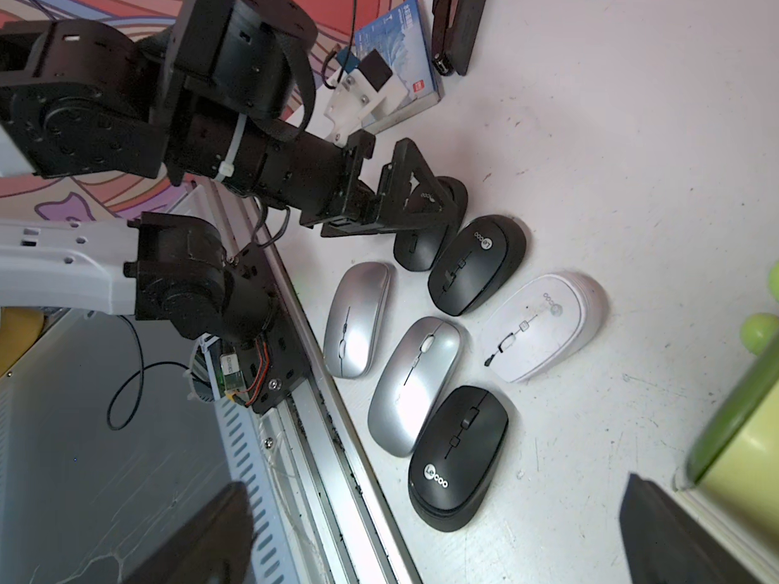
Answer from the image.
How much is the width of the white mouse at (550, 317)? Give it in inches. Around 2.3 in
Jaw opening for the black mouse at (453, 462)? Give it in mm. Around 60 mm
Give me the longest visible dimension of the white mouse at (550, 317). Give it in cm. Around 10.7 cm
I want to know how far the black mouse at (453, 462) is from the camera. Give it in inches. Around 12.3 in
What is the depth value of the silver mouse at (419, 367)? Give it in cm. Around 36.4 cm
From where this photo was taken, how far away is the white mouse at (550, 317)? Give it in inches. Around 12.7 in
